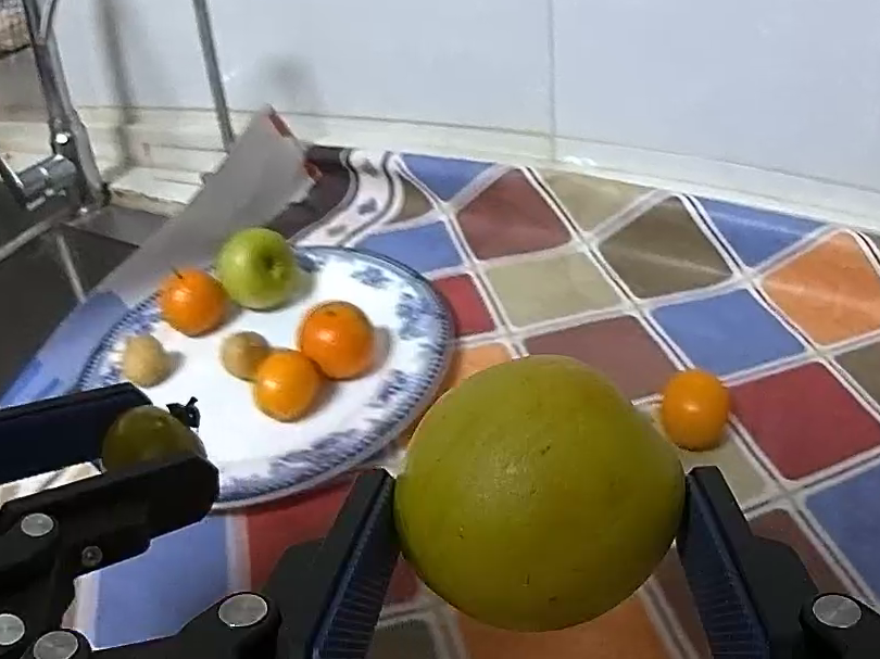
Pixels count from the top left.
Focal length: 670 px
Which direction should the large yellow-green fruit at pixel 538,496 be nudged, right or left, to bring it sideways toward the small orange at pixel 694,398 in the picture?
right
From the camera's view, which side of the large yellow-green fruit at pixel 538,496 should you push, left or right, to slide it away from the small orange at pixel 694,398?
right
If a grasp were aimed at the exact centre of this view, on which side of the gripper would the blue-patterned white plate at pixel 266,457 be, right or left?
left
